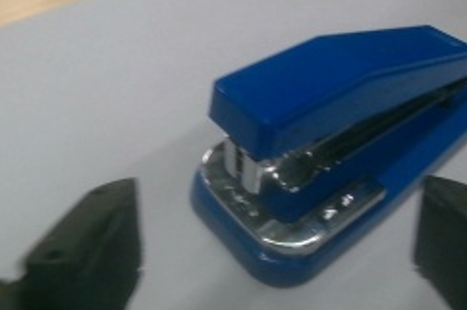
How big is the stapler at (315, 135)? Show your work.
True span ~ 11.6 cm
Opposite edges: (210, 228), (436, 29)
Apparent span = sqrt((436 - 210)**2 + (228 - 29)**2) = 301 px
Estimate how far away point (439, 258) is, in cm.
8.5
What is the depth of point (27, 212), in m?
0.154
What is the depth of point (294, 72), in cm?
11.3
